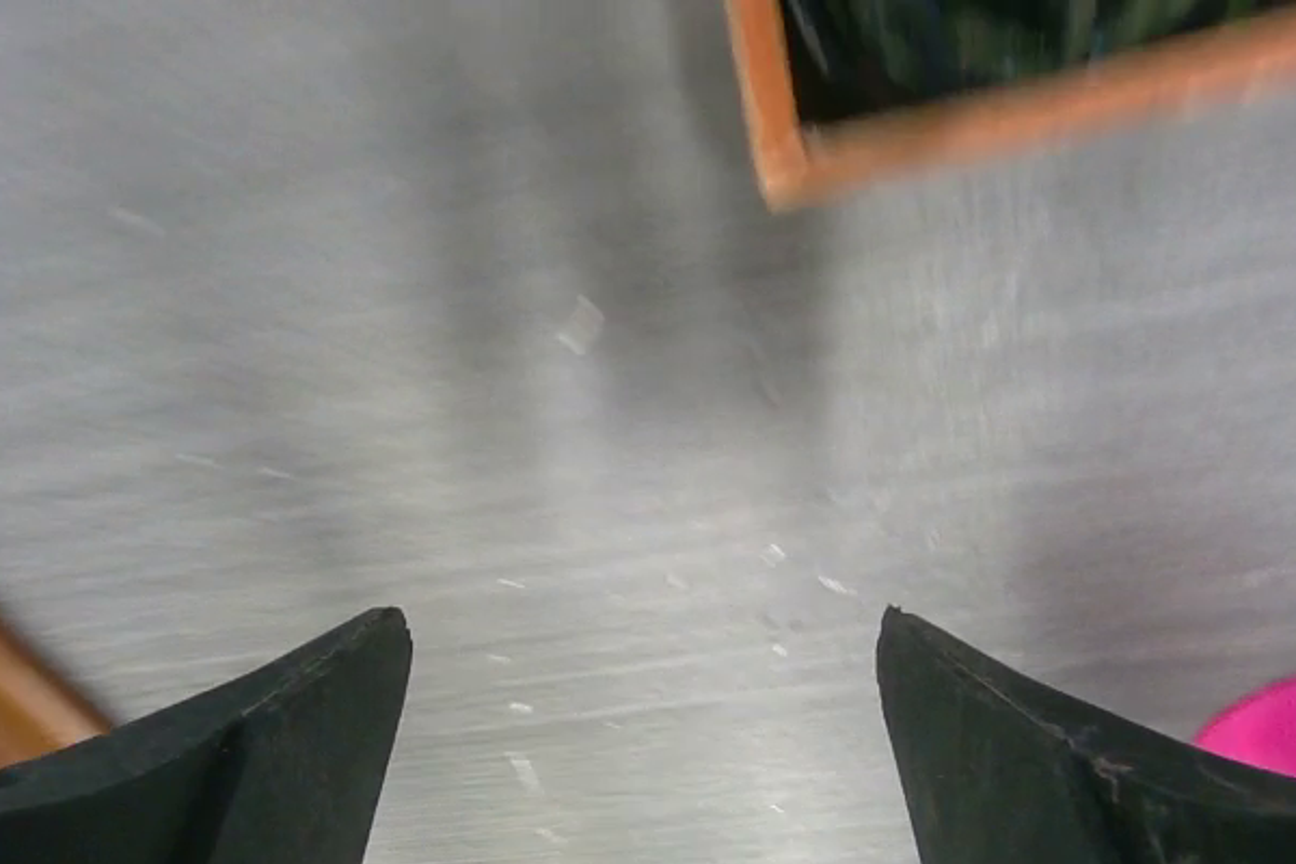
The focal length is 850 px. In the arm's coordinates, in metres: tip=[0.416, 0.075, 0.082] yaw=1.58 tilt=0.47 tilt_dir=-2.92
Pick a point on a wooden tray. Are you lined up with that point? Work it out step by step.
Wooden tray: pixel (804, 163)
Where the gripper would land: (671, 492)
Gap right in the picture: about 0.025 m
Gap up in the picture: about 0.075 m
Picture right, in the arm's axes = (cos(yaw), sin(yaw)) = (cos(1.58), sin(1.58)) = (-0.009, 1.000)
Picture up, in the arm's axes = (-sin(yaw), cos(yaw)) = (-1.000, -0.009)
Move = gap right * picture right + gap up * picture up = 0.025 * (-0.009, 1.000) + 0.075 * (-1.000, -0.009) = (-0.075, 0.024) m
New position = tip + move = (0.416, 0.075) + (-0.075, 0.024) = (0.341, 0.099) m
Distance to move = sqrt((-0.075)^2 + 0.024^2) = 0.079 m
Lined up (within 0.02 m)? 0.079 >= 0.02, so no
